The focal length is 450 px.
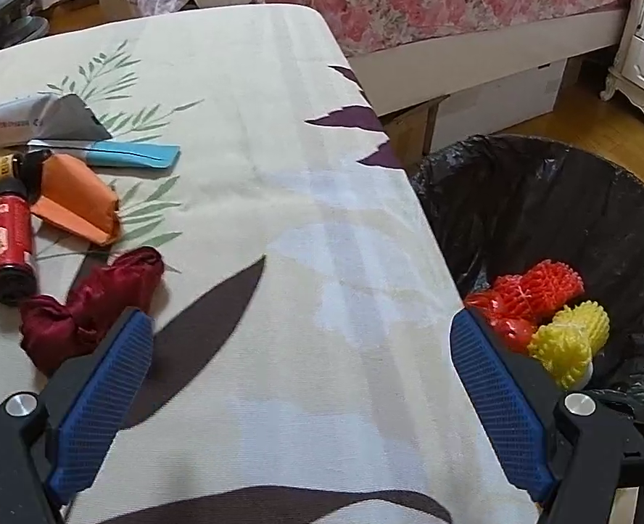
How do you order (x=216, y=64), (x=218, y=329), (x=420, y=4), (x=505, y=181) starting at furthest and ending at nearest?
(x=420, y=4) → (x=505, y=181) → (x=216, y=64) → (x=218, y=329)

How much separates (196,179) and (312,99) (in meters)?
0.10

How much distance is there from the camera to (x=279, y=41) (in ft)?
1.09

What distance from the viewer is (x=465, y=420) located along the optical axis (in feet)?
0.50

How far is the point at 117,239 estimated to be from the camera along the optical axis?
189mm

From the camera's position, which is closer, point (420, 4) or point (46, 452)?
point (46, 452)

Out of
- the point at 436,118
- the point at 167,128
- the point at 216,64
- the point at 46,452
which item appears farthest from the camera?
the point at 436,118

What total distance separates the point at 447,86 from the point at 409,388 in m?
1.00

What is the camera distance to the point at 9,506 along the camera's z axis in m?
0.05

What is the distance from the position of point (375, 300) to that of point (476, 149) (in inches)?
9.25

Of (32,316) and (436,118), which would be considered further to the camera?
(436,118)

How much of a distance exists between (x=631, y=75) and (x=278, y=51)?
173.7 cm

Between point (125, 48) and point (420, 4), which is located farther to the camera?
point (420, 4)

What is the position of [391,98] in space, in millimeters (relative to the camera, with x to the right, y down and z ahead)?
(158, -358, 934)

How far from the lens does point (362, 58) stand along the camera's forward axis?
804 mm

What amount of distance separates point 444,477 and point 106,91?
0.31 metres

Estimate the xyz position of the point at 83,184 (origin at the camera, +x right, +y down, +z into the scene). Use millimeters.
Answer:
(-111, -33, 184)

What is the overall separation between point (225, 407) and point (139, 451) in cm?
3.4

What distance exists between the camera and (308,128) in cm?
25.1

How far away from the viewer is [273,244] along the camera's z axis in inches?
7.68

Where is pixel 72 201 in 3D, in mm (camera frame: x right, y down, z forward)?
(-118, -25, 187)

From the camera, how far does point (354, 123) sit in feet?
0.85

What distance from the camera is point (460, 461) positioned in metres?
0.14
